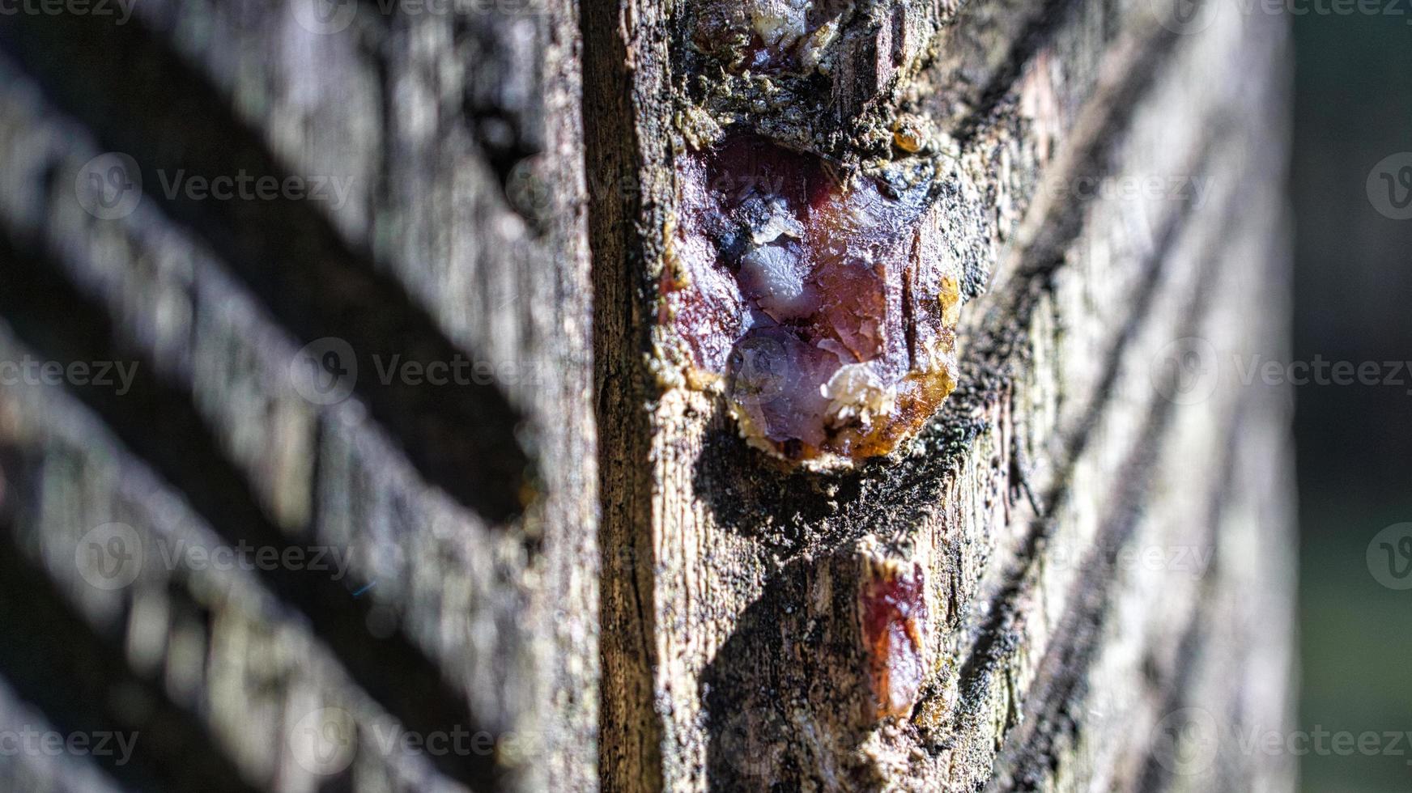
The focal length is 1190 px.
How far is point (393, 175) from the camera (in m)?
0.124
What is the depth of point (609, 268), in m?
0.138
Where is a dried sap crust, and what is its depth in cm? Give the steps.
Location: (810, 299)
Endpoints: (706, 150), (907, 434)
Span in the image = sqrt((907 - 706)^2 + (434 - 150)^2) = 348 px
Real span ≈ 4.2 cm
Depth = focal length * real span / span in the image = 1190 * 4.2 / 348 = 14.4 cm
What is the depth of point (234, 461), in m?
0.120
